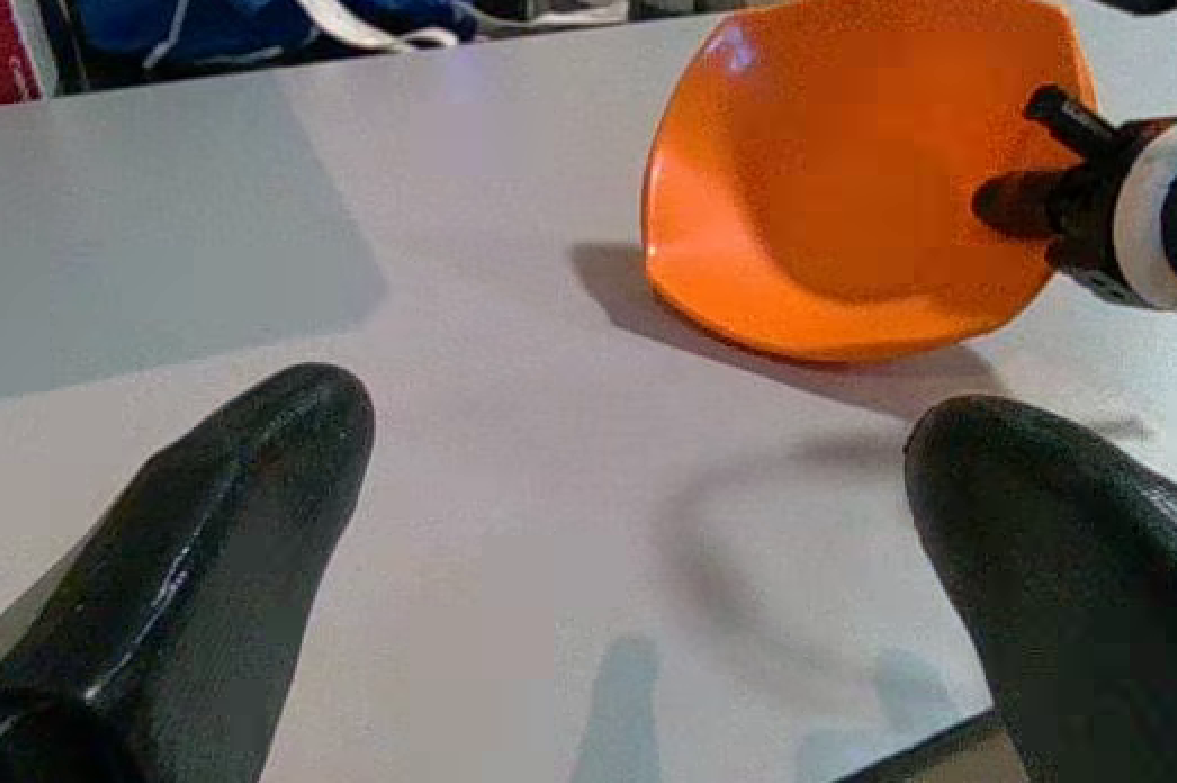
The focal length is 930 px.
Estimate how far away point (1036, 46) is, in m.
0.40
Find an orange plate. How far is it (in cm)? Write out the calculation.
Location: (766, 232)
Endpoints: (647, 173), (1004, 173)
Apparent span = 1004 - 647 = 357 px
Physical span ≈ 16.1 cm
Distance = focal length * physical span / apparent span = 930 * 16.1 / 357 = 41.9 cm
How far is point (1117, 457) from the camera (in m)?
0.08
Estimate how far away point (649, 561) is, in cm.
28.2
